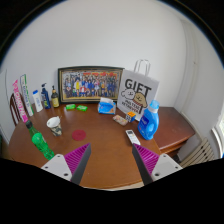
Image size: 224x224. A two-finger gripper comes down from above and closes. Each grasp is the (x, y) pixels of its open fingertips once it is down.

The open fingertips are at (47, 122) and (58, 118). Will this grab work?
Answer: No

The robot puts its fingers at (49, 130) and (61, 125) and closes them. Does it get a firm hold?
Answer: Yes

